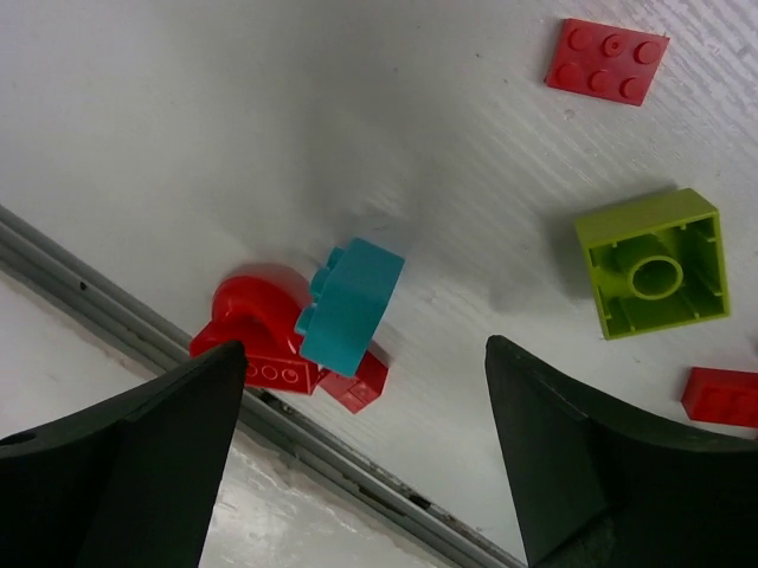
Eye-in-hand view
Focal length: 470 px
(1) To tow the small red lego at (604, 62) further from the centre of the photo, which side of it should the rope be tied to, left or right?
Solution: right
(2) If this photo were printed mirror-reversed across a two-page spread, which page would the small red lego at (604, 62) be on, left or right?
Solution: left
